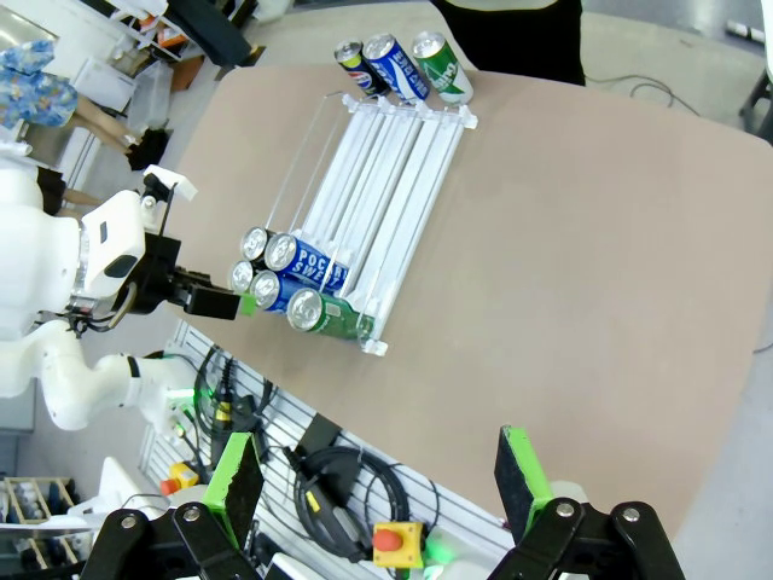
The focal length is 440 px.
**Question:** How wide is the green can seen at x=312, y=311 where the fingers would close on it?
(A) 18.6cm
(B) 4.4cm
(C) 9.1cm
**Answer:** B

**Question:** If I'm looking through this camera, how far away is the green can seen at x=312, y=311?
(A) 51.4cm
(B) 26.7cm
**Answer:** A

